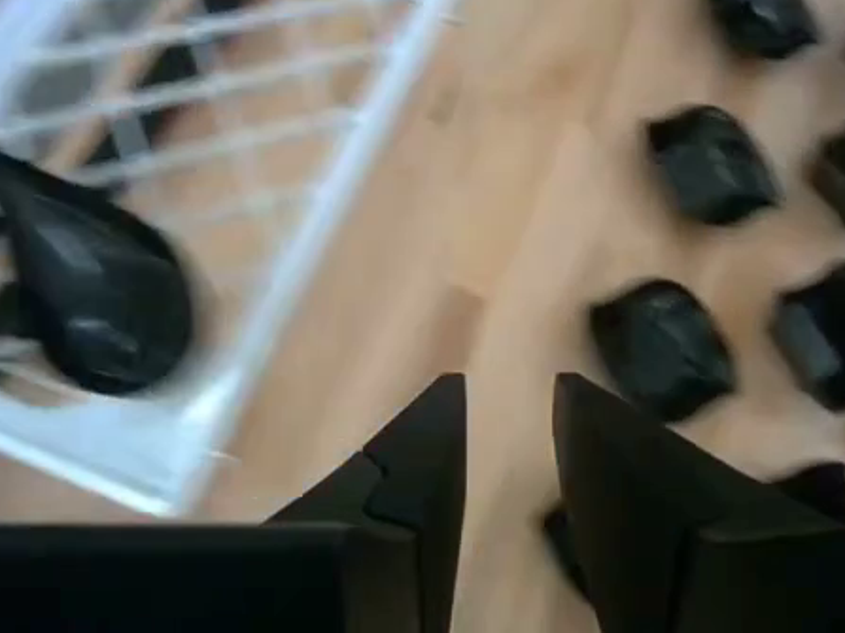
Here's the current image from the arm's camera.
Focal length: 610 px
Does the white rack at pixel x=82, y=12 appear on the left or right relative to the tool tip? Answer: Left, that's it.
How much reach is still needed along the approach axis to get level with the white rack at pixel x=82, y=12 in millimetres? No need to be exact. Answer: 148 mm or so.
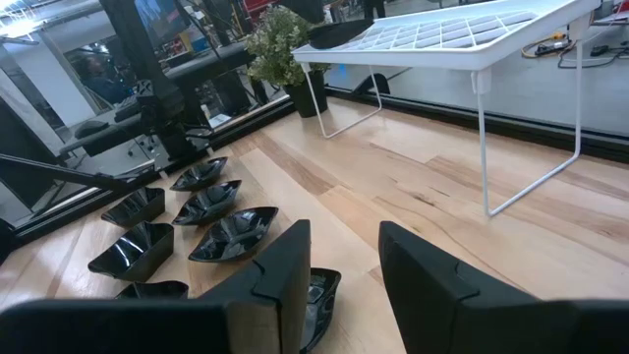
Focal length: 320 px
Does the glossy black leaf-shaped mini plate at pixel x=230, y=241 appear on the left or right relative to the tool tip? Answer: Left, that's it.
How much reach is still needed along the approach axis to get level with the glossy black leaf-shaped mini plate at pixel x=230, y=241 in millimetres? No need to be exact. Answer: 212 mm or so.
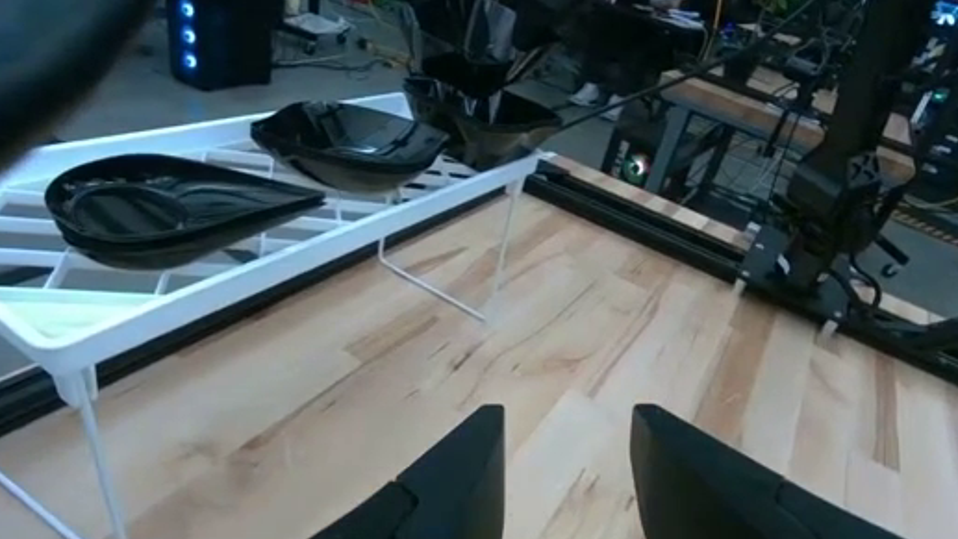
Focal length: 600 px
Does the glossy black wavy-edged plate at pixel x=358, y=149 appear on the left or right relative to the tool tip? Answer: Left, that's it.
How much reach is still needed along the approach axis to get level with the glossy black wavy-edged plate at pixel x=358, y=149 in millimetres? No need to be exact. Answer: 260 mm or so.
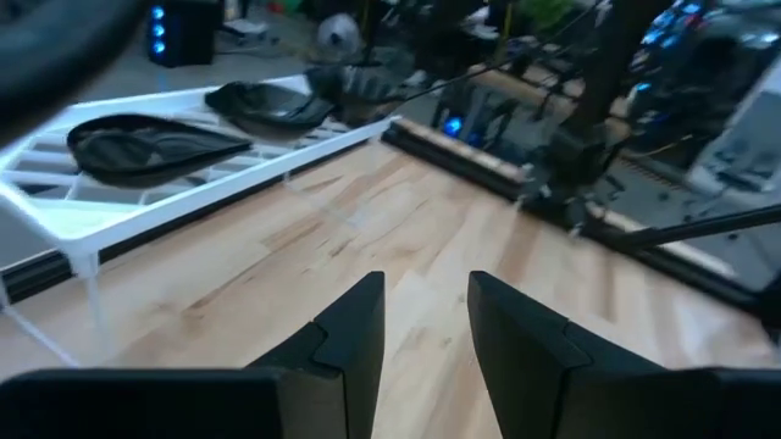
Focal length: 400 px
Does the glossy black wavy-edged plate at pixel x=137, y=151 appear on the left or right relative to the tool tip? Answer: Left, that's it.
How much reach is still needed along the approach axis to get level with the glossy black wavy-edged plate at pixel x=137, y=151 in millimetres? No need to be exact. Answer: 139 mm or so.
